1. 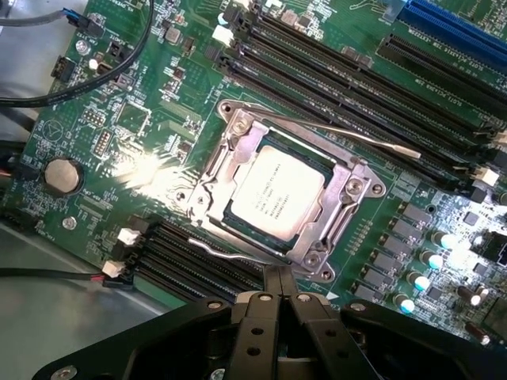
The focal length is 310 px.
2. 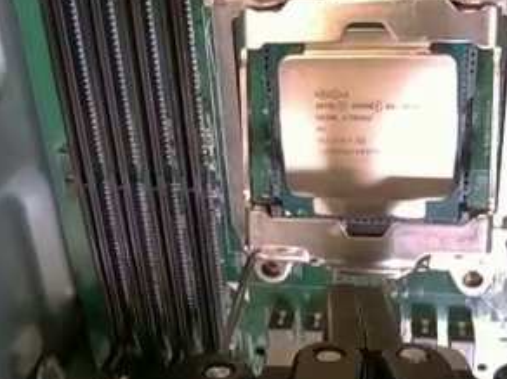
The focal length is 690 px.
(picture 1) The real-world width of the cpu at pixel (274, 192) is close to 3.7 centimeters.
